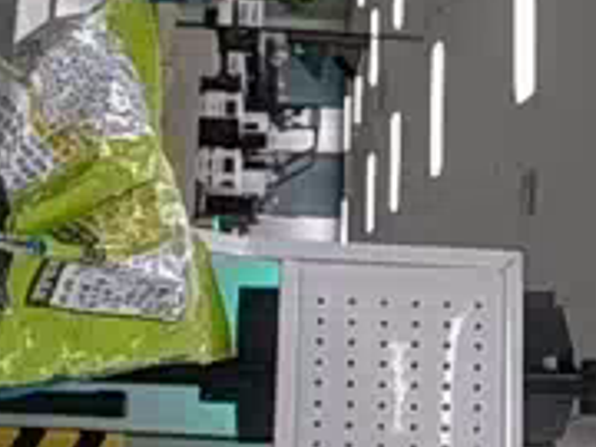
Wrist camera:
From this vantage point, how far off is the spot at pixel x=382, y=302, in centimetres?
That's 57.1 centimetres.
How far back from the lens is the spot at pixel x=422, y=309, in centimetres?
It's about 57.2 centimetres away.
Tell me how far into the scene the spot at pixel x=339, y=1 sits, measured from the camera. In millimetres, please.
8068 millimetres or so.
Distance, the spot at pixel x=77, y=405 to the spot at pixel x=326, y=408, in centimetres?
Best guess: 132.0 centimetres.
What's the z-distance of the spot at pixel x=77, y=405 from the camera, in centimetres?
I'd say 171.7 centimetres.
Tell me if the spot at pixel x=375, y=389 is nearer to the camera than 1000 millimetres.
yes
